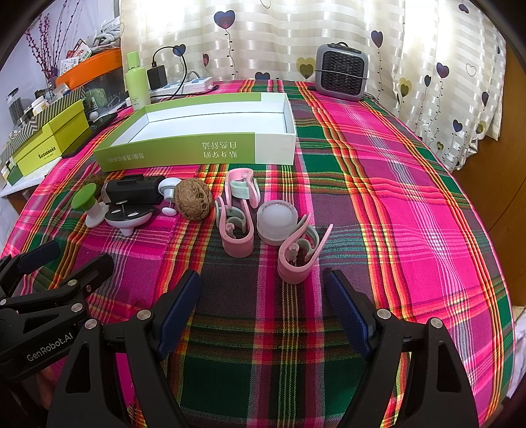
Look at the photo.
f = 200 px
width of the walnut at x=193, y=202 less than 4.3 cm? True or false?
true
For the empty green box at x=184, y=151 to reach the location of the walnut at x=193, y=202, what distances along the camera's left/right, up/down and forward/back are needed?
3.1 cm right, 5.7 cm down, 5.2 cm back
